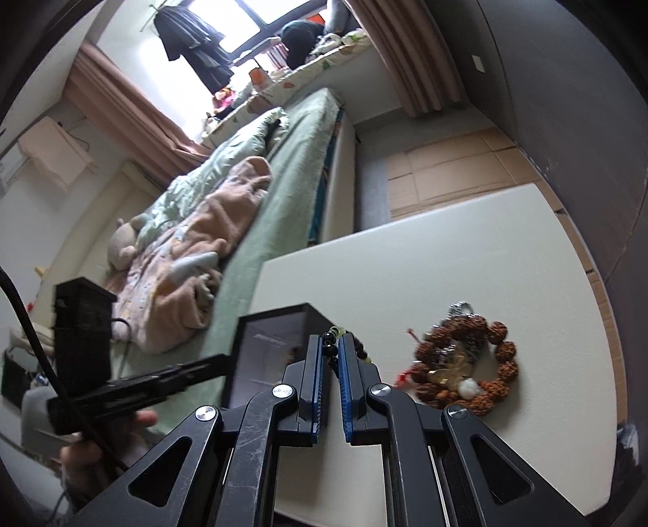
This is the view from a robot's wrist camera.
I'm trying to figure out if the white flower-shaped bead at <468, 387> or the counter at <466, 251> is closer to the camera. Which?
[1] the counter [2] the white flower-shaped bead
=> 2
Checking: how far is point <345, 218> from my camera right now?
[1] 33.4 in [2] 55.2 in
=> 1
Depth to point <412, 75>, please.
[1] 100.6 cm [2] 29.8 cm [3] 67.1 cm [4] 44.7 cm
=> 1
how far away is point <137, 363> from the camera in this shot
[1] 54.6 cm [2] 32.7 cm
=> 1
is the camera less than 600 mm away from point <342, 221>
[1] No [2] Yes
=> 1
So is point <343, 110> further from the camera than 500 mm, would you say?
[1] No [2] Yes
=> 2
